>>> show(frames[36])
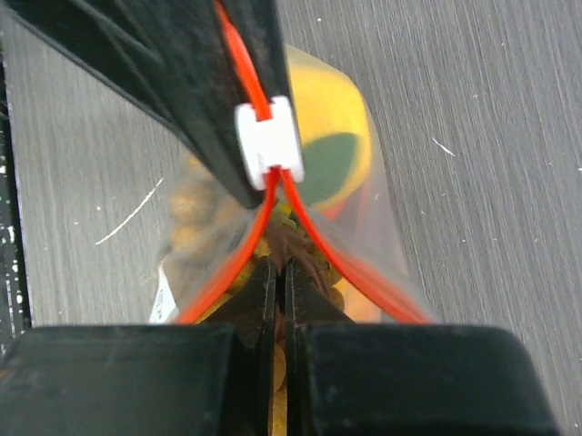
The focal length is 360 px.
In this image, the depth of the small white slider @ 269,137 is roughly 2.5 inches.
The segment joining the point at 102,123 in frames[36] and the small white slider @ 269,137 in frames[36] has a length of 12.0 inches.
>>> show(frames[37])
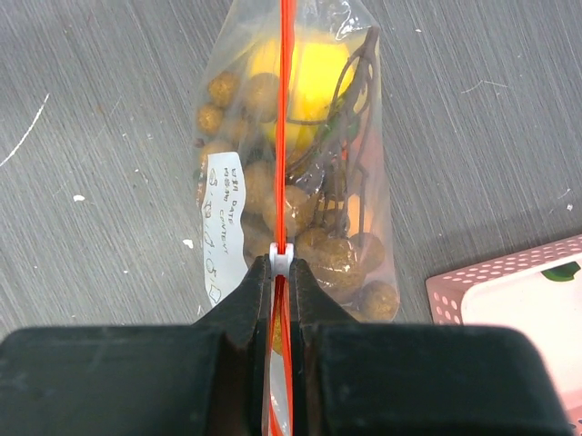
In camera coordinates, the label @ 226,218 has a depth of 7.1 inches.
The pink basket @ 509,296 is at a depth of 15.3 inches.
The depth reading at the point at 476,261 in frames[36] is 12.0 inches.
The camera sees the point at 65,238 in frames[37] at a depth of 12.7 inches.
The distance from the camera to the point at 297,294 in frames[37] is 4.0 inches.
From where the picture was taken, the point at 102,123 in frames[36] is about 12.3 inches away.
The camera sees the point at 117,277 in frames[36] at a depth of 11.9 inches.
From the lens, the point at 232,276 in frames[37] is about 7.2 inches away.
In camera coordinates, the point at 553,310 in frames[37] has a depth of 15.7 inches.
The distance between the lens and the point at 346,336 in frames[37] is 1.4 inches.
